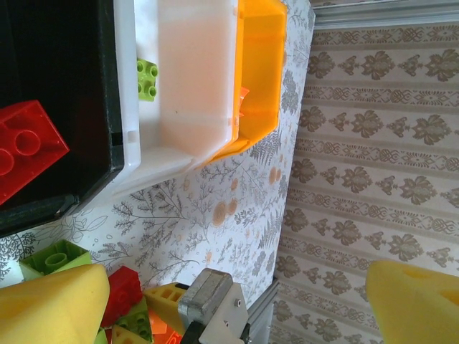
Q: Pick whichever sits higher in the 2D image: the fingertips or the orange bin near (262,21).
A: The orange bin near (262,21).
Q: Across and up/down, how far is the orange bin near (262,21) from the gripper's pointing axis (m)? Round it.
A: 0.03 m to the right / 0.09 m up.
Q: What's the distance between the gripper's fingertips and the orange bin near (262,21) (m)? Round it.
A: 0.31 m.
